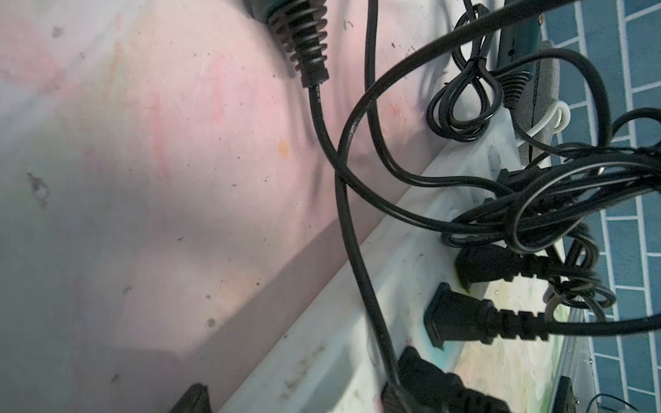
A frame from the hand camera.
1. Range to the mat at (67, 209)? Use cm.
7
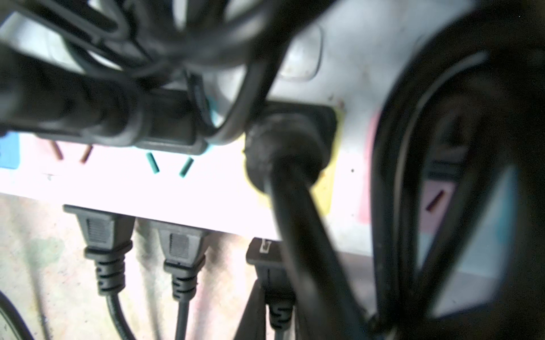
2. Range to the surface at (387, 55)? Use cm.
6
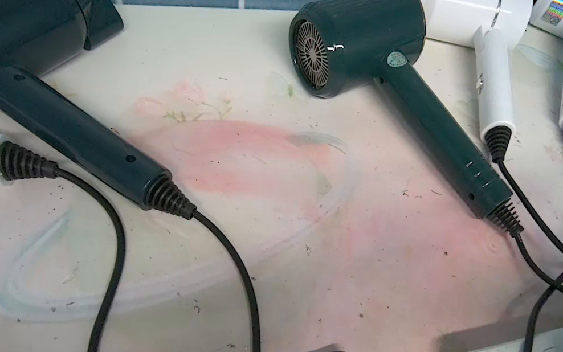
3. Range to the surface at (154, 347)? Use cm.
24
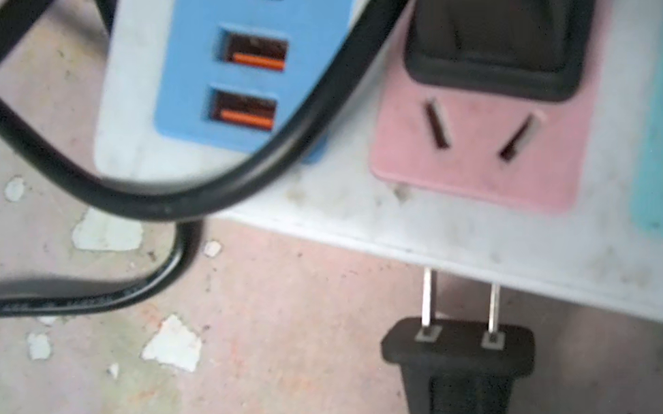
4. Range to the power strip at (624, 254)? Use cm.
6
